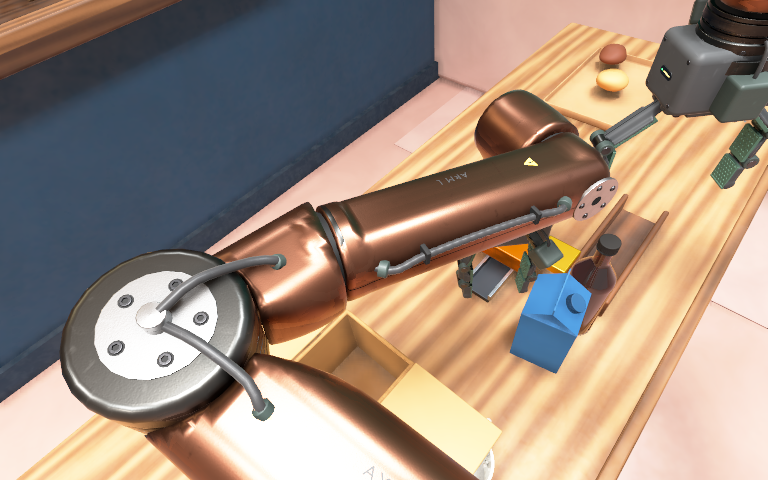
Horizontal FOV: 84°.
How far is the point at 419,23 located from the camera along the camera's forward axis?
252.3 centimetres

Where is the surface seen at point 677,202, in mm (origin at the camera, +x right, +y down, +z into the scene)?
(700, -89, 1020)

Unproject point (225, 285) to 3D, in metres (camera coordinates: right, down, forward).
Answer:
(-0.093, 0.027, 0.251)

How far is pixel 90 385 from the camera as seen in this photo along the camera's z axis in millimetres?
214

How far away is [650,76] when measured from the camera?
41.1 centimetres

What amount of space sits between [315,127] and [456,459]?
2.00 m

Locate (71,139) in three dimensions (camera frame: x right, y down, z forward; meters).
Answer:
(-1.078, -0.347, 1.474)

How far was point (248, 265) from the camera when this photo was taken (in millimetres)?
261

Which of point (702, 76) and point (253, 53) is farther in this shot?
point (253, 53)

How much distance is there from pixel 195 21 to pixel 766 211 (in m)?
2.54

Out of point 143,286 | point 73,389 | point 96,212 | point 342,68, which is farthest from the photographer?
point 342,68

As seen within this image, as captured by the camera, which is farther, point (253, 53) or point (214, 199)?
point (214, 199)

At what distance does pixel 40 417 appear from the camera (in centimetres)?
165.2

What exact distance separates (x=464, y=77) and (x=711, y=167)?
1.88 meters

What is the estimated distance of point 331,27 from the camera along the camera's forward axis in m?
2.06

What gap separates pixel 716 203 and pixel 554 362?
2.026 ft

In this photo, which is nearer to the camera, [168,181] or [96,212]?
[96,212]

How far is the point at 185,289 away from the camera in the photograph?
232 millimetres

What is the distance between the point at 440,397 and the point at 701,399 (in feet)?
4.37

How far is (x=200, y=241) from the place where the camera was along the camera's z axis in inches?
81.08

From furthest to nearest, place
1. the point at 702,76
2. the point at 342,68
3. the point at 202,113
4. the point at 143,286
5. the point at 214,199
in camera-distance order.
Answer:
the point at 342,68 → the point at 214,199 → the point at 202,113 → the point at 702,76 → the point at 143,286

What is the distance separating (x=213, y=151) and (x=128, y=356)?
185.7cm

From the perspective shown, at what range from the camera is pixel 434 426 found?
0.62 metres
